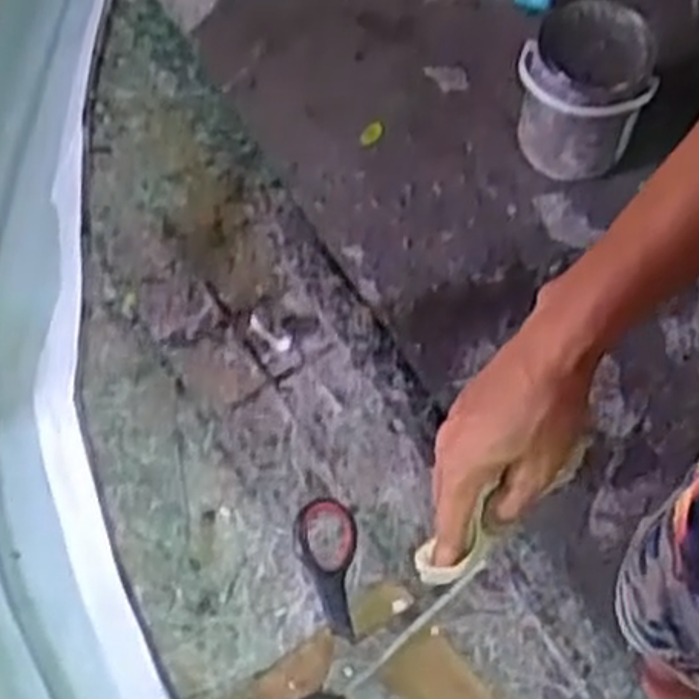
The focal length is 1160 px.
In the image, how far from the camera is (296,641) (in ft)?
2.345

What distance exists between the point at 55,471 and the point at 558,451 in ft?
1.075

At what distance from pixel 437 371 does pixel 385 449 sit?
866mm

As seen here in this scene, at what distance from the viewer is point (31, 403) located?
0.754 meters

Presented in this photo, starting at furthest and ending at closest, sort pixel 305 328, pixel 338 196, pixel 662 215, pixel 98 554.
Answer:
pixel 338 196 → pixel 305 328 → pixel 98 554 → pixel 662 215

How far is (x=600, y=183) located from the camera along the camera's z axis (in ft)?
5.700

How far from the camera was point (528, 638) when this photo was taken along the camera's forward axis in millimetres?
716

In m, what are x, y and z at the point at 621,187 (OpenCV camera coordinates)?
(0.408, -0.242, 1.747)

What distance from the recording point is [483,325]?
5.433 feet

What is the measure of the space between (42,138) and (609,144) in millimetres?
1092

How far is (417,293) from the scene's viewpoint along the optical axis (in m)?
1.680

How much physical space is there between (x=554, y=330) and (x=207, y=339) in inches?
11.22

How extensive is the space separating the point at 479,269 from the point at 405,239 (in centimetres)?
11.9

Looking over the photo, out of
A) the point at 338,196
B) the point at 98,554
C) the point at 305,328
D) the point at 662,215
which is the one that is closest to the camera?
the point at 662,215

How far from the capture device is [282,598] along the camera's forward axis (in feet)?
2.384

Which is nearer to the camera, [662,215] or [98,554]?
[662,215]

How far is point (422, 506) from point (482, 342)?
910 mm

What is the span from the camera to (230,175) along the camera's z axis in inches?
32.73

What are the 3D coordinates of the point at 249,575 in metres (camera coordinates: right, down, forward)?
(-0.064, 0.143, 0.733)

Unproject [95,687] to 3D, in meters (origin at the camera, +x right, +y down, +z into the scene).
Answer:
(-0.152, 0.202, 0.690)

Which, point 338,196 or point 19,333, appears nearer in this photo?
point 19,333

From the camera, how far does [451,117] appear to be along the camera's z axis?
185.3cm

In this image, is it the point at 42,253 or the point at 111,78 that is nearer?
the point at 42,253
